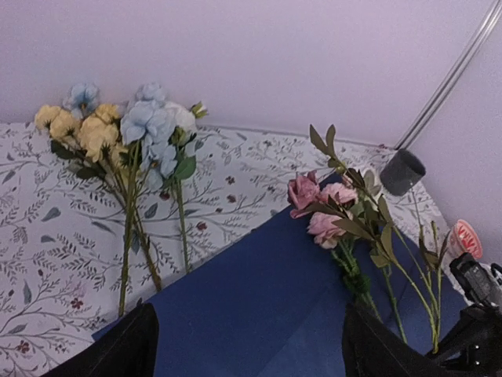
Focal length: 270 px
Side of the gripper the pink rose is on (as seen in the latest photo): right
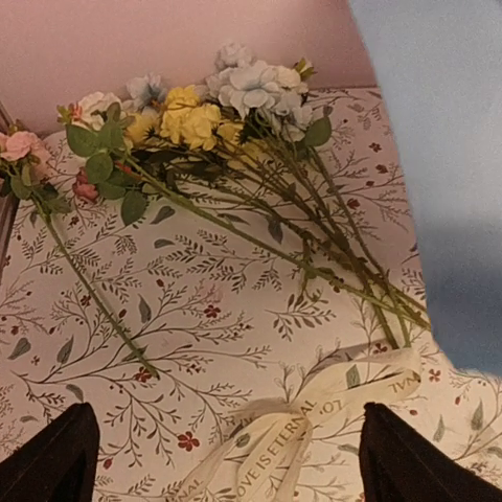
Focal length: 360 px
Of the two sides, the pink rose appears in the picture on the left.
